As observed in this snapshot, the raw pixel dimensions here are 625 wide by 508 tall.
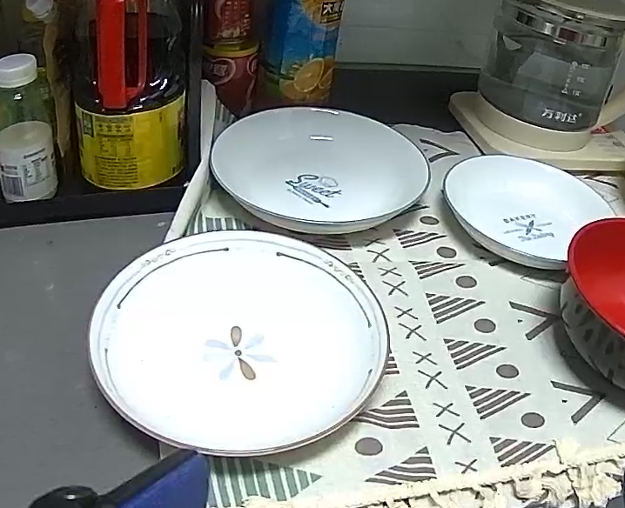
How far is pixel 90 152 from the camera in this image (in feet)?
1.736

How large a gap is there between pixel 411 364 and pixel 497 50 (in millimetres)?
391

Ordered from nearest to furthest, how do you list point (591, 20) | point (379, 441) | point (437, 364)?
point (379, 441)
point (437, 364)
point (591, 20)

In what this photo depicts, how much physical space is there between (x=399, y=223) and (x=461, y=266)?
3.04 inches

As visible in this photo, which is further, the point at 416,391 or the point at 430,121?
the point at 430,121

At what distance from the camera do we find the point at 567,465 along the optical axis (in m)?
0.389

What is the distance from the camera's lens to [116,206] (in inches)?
21.71

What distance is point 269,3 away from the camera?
61.6cm

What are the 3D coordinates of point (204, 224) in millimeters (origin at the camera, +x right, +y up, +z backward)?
(-93, 25, -552)

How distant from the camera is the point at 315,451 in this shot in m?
0.382

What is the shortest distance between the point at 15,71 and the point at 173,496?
18.12 inches

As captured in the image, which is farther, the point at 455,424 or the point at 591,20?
the point at 591,20

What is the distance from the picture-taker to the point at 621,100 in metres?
0.701

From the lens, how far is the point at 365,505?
1.181 ft

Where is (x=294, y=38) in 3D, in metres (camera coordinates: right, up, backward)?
(-0.022, 0.213, -0.620)

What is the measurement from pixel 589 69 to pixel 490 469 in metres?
0.439

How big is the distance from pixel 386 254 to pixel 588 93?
302mm

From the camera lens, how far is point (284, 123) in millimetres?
643

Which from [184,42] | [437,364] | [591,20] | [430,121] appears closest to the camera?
[437,364]

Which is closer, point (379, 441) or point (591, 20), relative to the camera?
point (379, 441)

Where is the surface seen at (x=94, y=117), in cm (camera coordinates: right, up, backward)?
(-18.1, 11.2, -50.5)

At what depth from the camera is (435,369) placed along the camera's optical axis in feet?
1.457

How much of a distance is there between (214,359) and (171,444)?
9.0cm
